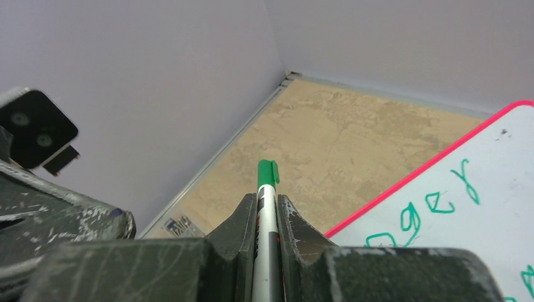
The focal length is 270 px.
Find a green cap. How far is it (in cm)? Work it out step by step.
Position in the image: (267, 167)
Edges: (257, 174), (278, 174)
Size in the image = 278 - 257 = 21 px
Actual size ≈ 1.4 cm
Distance from the camera = focal length · actual size / size in the image = 270 · 1.4 / 21 = 18.0 cm
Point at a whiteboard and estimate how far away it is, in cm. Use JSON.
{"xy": [458, 206], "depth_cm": 27.6}
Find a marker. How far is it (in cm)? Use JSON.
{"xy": [267, 282], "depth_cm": 8.8}
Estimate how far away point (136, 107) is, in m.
0.54
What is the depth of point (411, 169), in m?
0.49
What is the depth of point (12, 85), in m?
0.40
